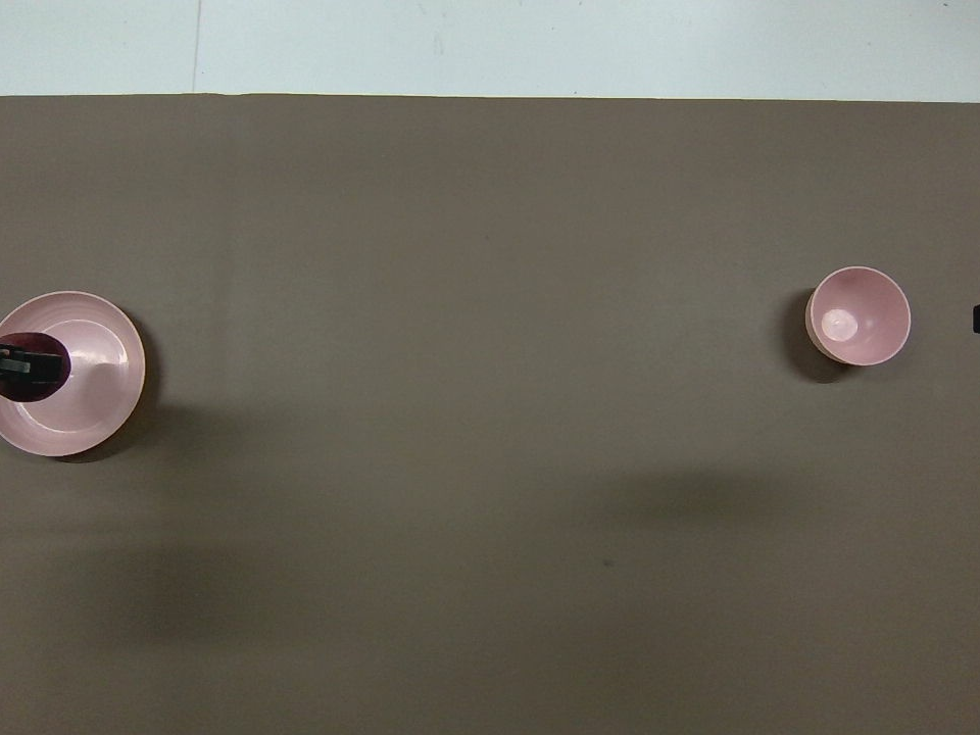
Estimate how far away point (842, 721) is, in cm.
82.6
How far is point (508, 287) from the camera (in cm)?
89.5
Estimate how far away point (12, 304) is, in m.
0.876
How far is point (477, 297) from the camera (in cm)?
89.2
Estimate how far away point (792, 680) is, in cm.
83.0
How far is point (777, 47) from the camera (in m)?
0.951
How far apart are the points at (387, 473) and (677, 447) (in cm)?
36.0
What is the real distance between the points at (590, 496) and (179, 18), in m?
0.834
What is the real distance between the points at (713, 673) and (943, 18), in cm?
92.9
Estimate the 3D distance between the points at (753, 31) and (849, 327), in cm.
42.7
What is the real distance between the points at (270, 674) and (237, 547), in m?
0.152
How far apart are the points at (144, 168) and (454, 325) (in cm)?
45.7
